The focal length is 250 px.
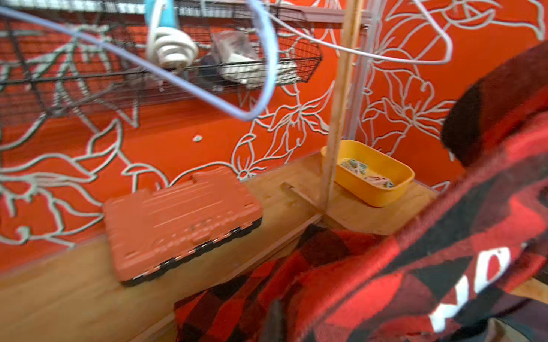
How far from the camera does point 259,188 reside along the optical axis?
681 millimetres

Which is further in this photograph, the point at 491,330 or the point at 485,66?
the point at 485,66

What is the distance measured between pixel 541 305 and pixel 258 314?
0.298 meters

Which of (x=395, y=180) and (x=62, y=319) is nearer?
(x=62, y=319)

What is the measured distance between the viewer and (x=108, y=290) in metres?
0.433

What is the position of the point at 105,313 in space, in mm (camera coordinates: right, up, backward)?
(-255, -202, -403)

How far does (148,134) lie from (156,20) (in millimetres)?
285

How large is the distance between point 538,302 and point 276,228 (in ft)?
1.347

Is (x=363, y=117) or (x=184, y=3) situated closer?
(x=184, y=3)

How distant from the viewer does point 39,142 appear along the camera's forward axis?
44.0cm

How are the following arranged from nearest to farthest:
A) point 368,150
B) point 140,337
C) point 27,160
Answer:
1. point 140,337
2. point 27,160
3. point 368,150

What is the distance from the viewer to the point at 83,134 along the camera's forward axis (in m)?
0.470

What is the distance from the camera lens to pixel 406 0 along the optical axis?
0.694 meters

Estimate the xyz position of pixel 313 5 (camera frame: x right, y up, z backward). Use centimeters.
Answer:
(10.5, 40.3, -64.5)

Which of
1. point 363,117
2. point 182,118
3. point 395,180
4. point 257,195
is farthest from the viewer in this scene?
point 363,117

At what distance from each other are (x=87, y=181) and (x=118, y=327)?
0.261 m

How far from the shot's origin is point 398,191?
604 millimetres

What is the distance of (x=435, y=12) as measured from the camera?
2.115 feet

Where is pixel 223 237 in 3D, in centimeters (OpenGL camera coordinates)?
(-9.6, -12.0, -49.5)

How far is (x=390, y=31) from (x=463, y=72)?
0.798 feet

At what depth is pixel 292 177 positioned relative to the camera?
2.393ft

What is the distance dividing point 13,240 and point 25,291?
95 mm

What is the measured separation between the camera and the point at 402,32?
0.727 meters
